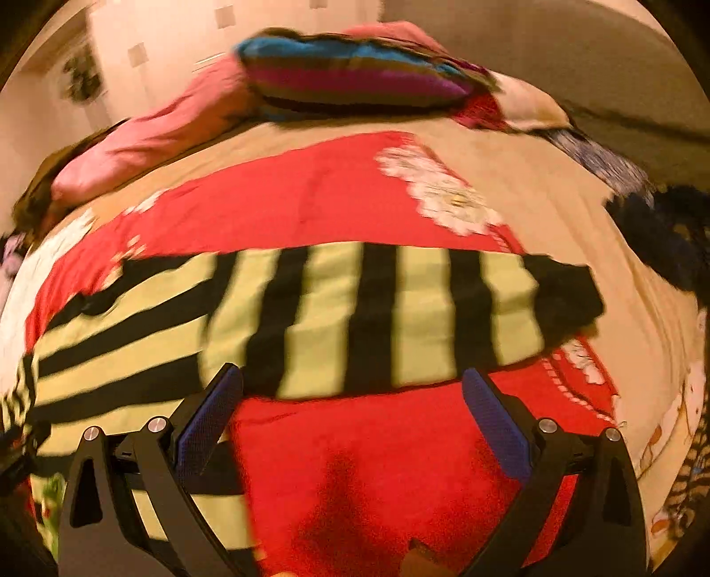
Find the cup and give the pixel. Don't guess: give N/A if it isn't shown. N/A
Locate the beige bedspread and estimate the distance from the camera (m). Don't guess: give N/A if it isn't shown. x=554, y=195, 0.340 m
